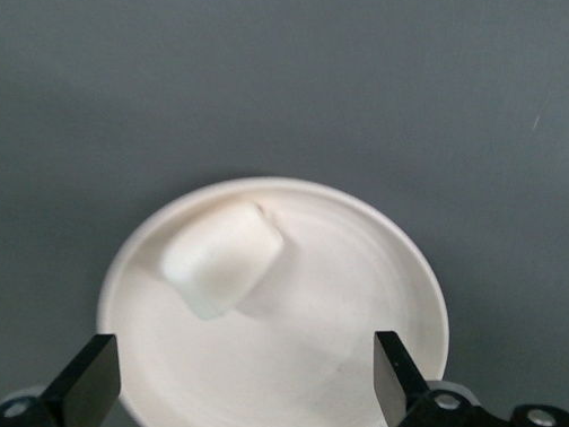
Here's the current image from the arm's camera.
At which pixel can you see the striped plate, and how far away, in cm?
Not in the image
